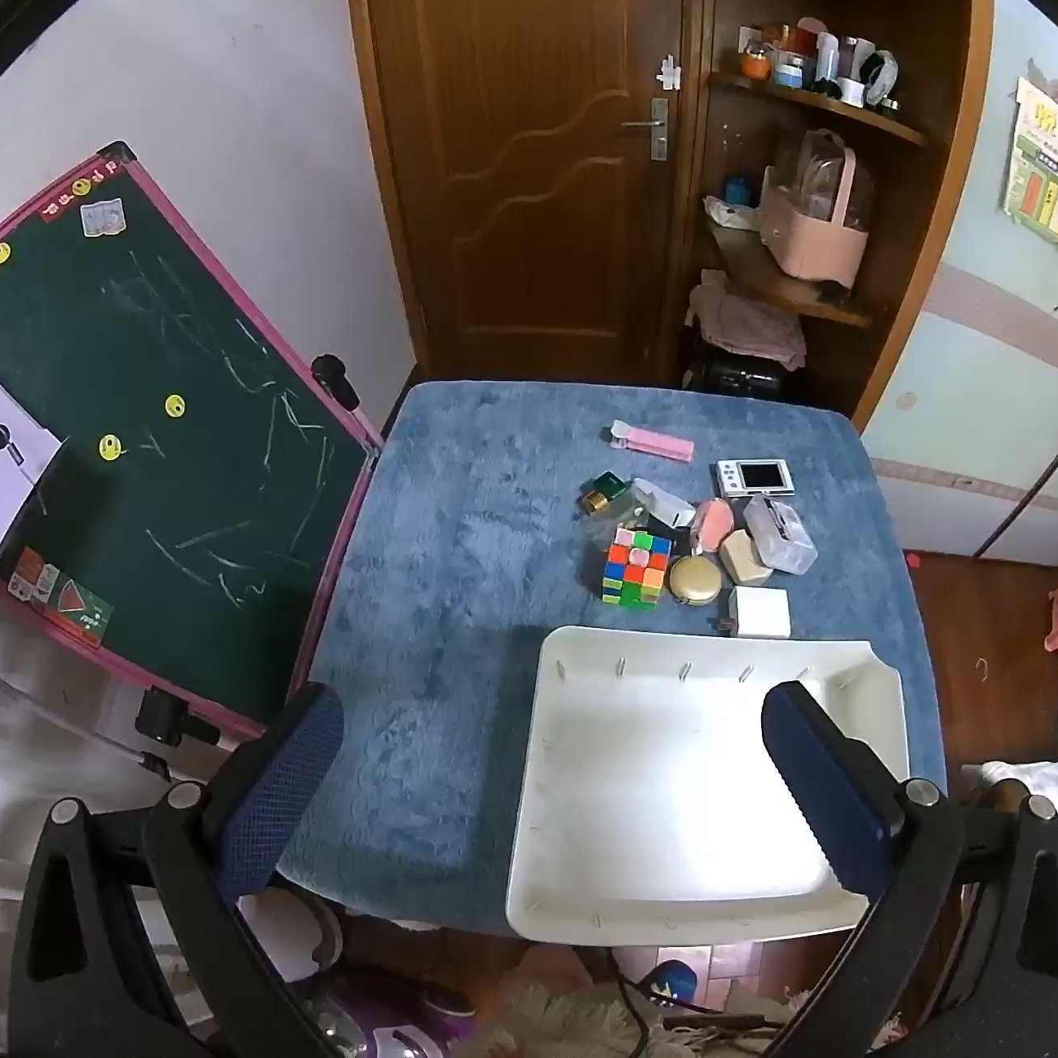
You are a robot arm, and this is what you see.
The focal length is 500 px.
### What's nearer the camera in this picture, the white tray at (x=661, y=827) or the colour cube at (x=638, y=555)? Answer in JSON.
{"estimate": "white tray"}

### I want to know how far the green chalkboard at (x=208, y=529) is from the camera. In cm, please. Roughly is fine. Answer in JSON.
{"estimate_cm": 49}

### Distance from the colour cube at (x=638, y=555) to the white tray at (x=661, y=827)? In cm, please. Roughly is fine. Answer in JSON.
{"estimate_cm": 24}

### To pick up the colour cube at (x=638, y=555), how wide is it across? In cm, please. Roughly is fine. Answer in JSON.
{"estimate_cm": 5}

